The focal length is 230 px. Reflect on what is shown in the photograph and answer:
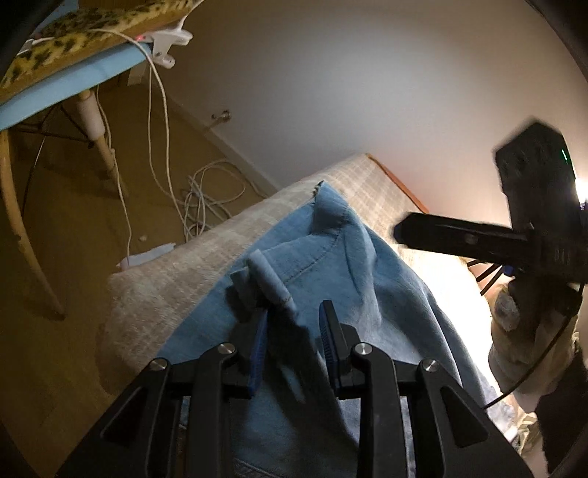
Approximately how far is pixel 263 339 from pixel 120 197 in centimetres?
62.6

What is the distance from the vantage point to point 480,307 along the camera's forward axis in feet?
1.420

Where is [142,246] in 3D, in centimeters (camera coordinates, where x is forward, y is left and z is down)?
(47.4, 37.4, -1.0)

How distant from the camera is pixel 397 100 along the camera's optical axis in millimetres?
451

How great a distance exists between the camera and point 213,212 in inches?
25.71

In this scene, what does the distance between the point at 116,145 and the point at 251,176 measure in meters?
0.536

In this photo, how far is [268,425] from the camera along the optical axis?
97 mm

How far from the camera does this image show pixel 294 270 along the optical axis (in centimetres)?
16.0

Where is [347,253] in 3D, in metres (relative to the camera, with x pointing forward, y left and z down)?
(0.180, -0.044, 0.002)

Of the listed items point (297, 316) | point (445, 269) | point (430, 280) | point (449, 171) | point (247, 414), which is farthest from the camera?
point (449, 171)

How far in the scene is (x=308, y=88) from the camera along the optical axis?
53.8cm

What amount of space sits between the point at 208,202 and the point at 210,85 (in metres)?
0.485

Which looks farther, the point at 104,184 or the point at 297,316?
the point at 104,184

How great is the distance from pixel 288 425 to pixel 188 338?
7.5 cm

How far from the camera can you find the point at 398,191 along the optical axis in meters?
0.478

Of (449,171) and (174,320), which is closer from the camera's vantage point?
(174,320)

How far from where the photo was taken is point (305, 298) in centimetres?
14.9

